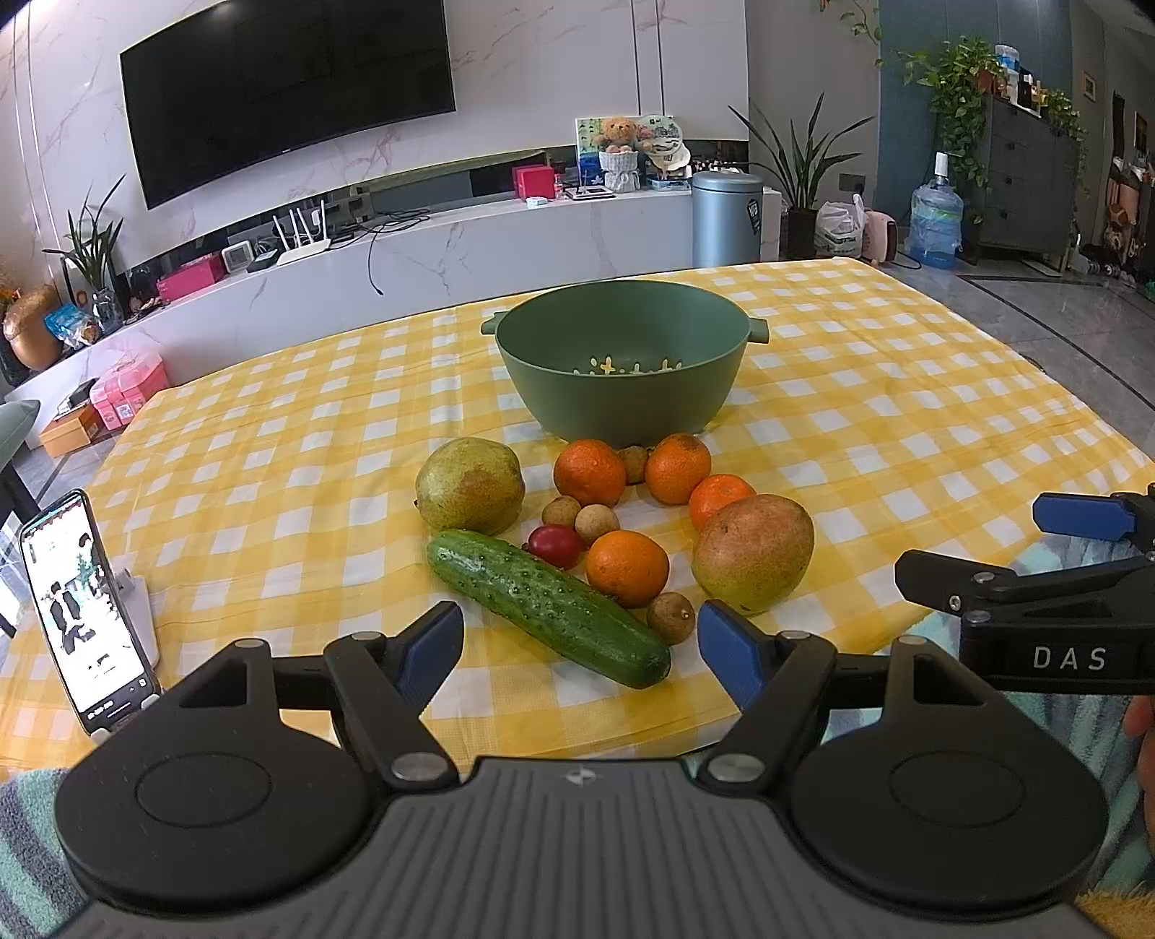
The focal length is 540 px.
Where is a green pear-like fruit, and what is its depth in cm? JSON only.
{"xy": [470, 486], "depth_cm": 31.1}
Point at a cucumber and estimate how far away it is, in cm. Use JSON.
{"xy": [546, 605], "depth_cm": 25.9}
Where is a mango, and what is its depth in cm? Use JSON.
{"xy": [753, 550], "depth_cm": 24.8}
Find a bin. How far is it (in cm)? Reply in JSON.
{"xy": [725, 216], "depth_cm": 158.0}
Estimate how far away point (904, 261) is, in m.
2.053
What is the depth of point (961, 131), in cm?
173.4
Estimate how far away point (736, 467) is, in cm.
37.7
